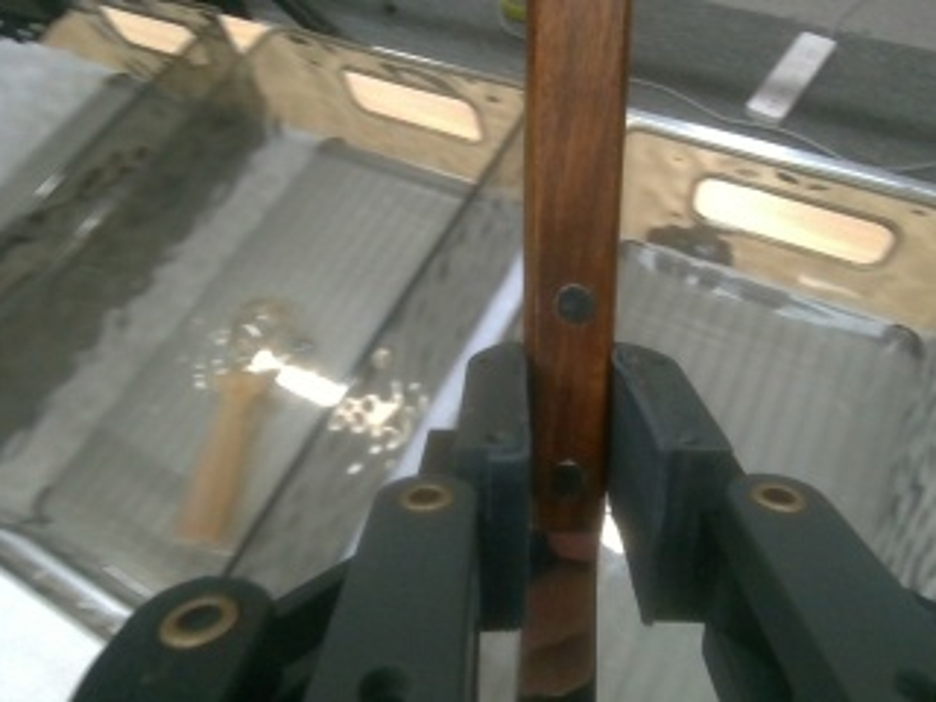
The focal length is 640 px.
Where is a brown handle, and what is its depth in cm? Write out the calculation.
Position in the image: (203, 522)
Opposite edges: (198, 542), (246, 373)
Span in the image = √((246 - 198)² + (542 - 373)²) = 176 px
True span ≈ 8.1 cm
Distance from the camera = focal length · true span / span in the image = 640 · 8.1 / 176 = 29.5 cm
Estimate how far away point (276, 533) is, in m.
0.21
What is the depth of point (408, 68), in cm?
30.4
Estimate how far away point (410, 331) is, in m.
0.25
